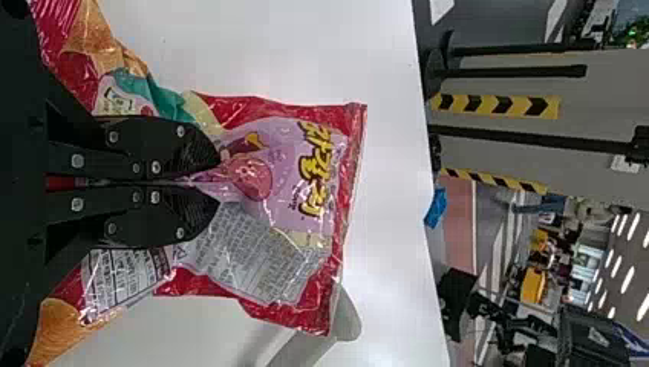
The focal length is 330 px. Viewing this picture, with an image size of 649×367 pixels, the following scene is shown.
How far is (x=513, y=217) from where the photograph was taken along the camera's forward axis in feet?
22.53

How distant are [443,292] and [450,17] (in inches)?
101.98

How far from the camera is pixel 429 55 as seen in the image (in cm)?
222.9

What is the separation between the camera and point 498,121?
2.24m

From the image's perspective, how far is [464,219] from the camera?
386.8 cm

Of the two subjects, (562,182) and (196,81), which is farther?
(562,182)

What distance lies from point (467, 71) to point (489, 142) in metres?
0.56

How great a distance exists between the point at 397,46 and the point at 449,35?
234.0 cm

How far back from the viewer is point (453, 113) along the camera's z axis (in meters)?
2.41

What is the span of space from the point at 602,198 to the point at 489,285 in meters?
4.52

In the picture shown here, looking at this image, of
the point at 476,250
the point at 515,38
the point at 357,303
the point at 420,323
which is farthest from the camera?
the point at 476,250

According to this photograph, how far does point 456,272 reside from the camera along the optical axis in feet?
11.68

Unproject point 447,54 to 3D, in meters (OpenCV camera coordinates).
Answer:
(0.924, -0.962, 2.482)

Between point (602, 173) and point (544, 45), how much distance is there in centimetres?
90.7

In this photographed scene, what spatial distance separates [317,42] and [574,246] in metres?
12.70

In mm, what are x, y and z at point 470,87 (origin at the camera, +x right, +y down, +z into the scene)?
(1033, -667, 2339)

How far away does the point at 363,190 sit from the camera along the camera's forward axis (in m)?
0.50

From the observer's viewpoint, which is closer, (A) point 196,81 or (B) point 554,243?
(A) point 196,81

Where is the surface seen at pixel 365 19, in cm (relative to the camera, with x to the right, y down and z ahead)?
(5.1, -20.7, 41.9)

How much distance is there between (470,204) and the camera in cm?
393.2

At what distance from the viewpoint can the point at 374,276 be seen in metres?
0.58

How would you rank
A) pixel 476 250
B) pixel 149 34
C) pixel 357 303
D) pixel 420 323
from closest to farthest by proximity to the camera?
pixel 149 34 < pixel 357 303 < pixel 420 323 < pixel 476 250

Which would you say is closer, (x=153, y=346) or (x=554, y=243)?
(x=153, y=346)
